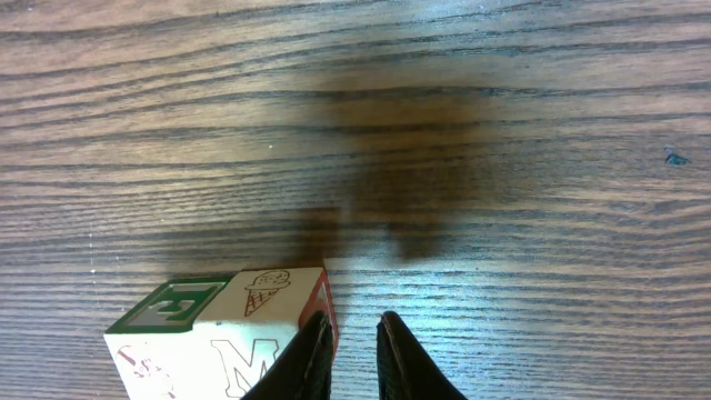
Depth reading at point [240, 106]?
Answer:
~10.5 cm
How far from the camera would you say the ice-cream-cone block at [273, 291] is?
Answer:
~10.6 cm
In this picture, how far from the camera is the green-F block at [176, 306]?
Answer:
~11.1 cm
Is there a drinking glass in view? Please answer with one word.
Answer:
No
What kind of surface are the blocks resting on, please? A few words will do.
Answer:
A wood-grain surface
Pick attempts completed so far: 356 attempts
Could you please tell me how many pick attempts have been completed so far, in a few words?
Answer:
356 attempts
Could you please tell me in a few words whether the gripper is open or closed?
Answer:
Partly open
